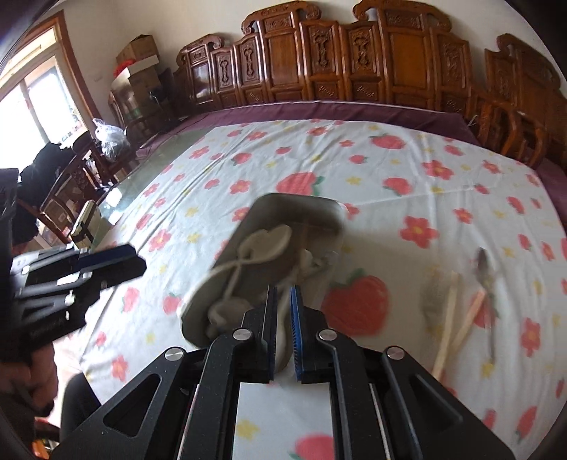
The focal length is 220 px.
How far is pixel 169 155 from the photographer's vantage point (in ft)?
2.173

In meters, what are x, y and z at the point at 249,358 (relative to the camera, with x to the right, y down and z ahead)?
(-0.012, 0.044, 0.070)

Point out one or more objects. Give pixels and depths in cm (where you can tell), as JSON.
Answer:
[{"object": "steel spoon", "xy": [483, 265]}, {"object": "fork", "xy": [434, 297], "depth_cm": 19.9}, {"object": "tray", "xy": [301, 208], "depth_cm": 28.1}]

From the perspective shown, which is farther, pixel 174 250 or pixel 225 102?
pixel 225 102

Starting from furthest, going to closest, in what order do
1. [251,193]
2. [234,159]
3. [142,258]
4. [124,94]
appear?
[124,94], [234,159], [251,193], [142,258]

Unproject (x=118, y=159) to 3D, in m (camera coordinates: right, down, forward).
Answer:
(-1.311, -0.638, 1.304)

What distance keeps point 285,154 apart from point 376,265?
0.316 metres

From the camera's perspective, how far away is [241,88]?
1.188m

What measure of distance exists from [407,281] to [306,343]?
198mm

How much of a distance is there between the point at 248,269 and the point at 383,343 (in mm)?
187

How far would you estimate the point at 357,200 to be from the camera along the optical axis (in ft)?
1.045

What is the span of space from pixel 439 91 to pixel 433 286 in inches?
42.91

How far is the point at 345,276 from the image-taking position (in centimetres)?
24.6

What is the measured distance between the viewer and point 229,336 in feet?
0.253

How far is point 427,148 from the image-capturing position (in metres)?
0.376

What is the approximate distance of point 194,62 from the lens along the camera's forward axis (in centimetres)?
116.9

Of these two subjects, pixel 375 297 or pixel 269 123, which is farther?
pixel 269 123

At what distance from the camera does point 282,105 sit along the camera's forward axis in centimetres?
104.8
